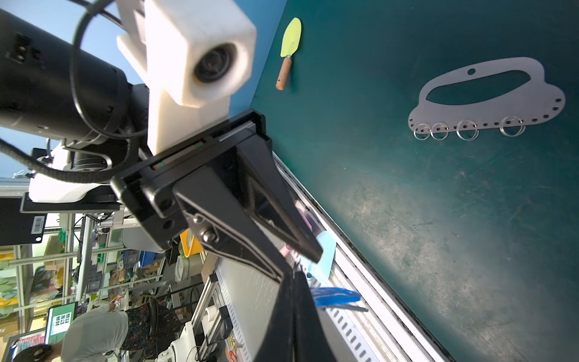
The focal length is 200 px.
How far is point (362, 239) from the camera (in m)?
0.367
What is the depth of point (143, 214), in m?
0.130
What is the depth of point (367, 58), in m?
0.393
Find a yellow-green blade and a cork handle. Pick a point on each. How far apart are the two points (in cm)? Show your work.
Yellow-green blade: at (292, 34), depth: about 55.7 cm
Cork handle: at (286, 65), depth: about 54.2 cm
Offset in the image plane: about 8.9 cm
Depth offset = 55.7 - 54.2 = 1.5 cm
Total distance = sqrt(offset in the image plane^2 + depth offset^2) = sqrt(8.9^2 + 1.5^2) = 9.0 cm
